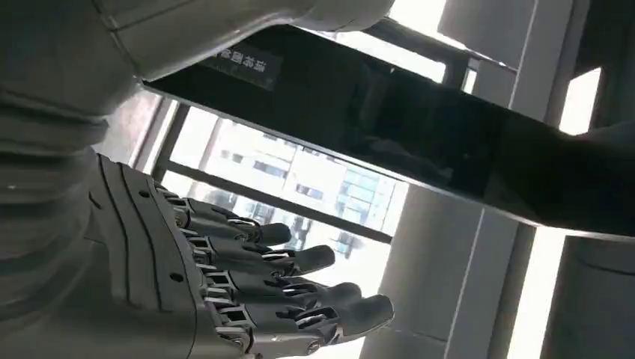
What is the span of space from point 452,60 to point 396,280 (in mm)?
2534

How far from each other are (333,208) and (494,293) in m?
1.481

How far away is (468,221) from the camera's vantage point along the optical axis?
2.528 m

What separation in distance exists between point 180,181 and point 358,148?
284.3cm

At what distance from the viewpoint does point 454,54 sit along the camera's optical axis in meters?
3.582

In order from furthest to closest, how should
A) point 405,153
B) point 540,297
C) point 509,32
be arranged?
point 509,32
point 540,297
point 405,153

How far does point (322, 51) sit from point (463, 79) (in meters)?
3.638

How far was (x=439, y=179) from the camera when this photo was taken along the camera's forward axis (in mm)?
478

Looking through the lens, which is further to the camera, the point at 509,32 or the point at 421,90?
the point at 509,32

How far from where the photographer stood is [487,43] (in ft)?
11.802

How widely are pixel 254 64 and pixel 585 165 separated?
506 millimetres

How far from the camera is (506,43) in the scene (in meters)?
3.607

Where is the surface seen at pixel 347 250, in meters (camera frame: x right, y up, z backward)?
(0.273, -0.648, -3.049)

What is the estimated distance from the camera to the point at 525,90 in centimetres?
331.4

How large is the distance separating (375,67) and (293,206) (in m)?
2.648

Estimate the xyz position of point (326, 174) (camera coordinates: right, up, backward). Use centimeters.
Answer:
(7.7, 7.0, -309.5)

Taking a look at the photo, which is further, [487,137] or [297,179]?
[297,179]

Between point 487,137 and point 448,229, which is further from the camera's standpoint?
point 448,229

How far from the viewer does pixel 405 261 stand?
2479 mm

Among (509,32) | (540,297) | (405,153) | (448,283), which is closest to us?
(405,153)

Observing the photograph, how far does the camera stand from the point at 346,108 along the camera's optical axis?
1.490 ft

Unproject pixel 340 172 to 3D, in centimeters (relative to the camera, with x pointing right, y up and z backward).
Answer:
(21.2, 9.1, -309.3)

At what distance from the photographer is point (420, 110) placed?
1.538 ft
